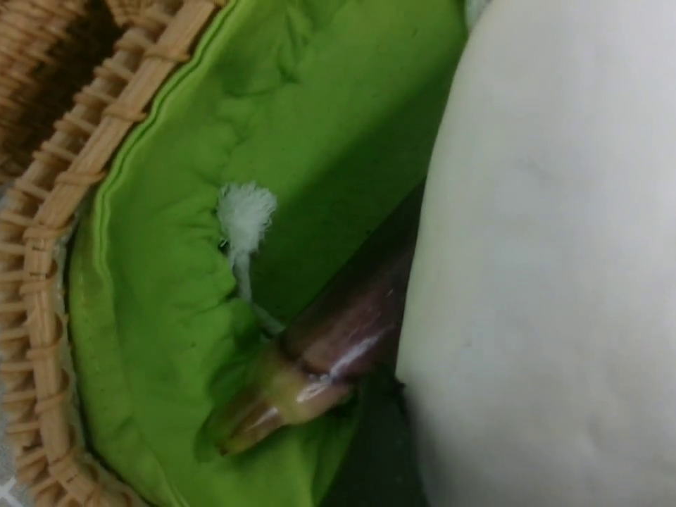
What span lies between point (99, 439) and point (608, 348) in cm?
11.1

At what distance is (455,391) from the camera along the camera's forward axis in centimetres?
9.9

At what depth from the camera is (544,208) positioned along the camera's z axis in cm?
9.1

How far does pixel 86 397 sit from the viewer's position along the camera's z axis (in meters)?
0.14

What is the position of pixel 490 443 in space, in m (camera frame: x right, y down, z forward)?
(0.023, 0.029, 0.097)

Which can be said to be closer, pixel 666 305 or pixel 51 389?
pixel 666 305

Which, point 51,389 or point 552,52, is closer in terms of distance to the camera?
point 552,52

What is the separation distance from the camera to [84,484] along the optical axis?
13.3 centimetres

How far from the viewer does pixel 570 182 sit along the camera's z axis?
9.0 centimetres

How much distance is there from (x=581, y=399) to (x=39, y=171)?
4.33 inches

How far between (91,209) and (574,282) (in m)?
0.09

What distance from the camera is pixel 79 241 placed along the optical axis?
0.13 m

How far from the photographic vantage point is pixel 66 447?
13.3 cm

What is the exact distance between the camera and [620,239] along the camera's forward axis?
0.289 feet

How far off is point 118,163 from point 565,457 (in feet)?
0.32

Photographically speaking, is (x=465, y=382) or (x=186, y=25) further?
(x=186, y=25)

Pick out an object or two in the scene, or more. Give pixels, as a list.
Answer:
- eggplant [345,331]

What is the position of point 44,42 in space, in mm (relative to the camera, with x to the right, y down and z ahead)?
(-66, -48, 142)
